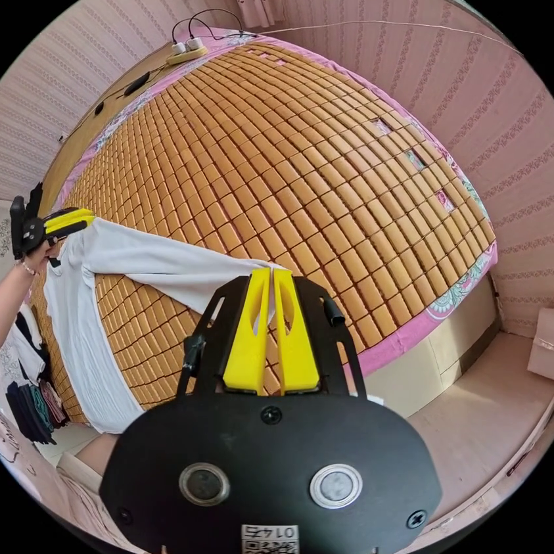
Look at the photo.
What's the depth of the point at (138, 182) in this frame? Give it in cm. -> ~29.5 centimeters
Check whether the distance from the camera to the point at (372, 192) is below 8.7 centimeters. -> No
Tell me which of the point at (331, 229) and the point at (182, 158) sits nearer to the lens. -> The point at (331, 229)
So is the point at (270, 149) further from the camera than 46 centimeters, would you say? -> No
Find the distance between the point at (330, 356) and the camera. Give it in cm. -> ~6.6 centimeters
